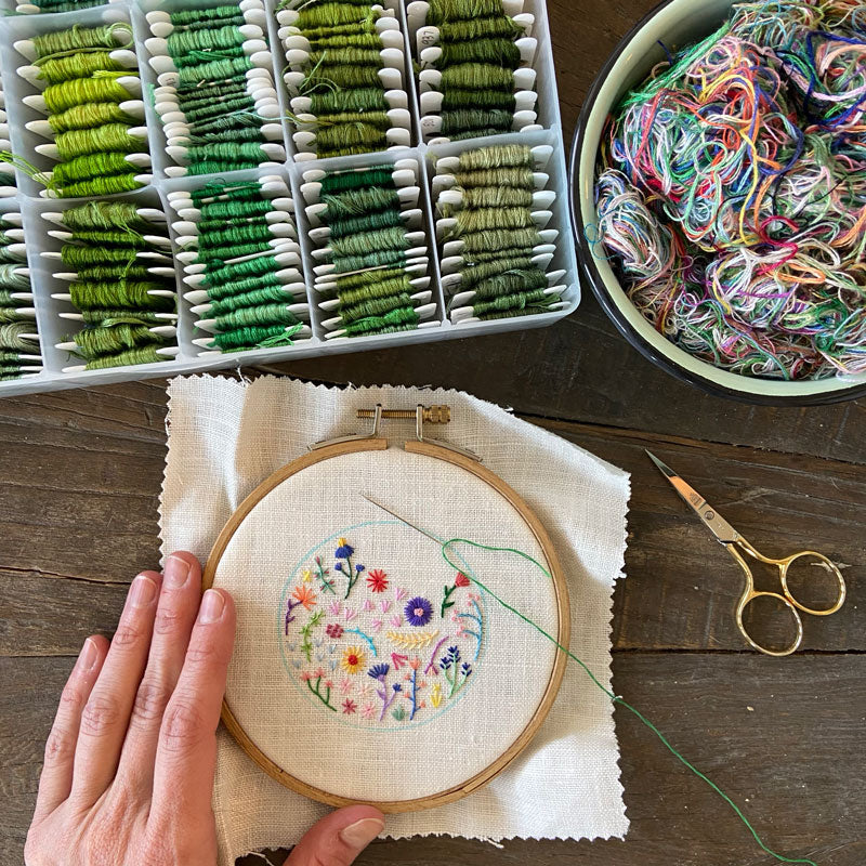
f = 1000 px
Prompt: Before the grasp: does the wooden embroidery hoop seen at [504, 493] fit within a 6 cm grip aperture?
A) Yes
B) No
Response: B) No

Prompt: Which is larger when measured along its greatest length, the hoop tightening screw or the embroidery scissors?
A) the hoop tightening screw
B) the embroidery scissors
Response: B) the embroidery scissors

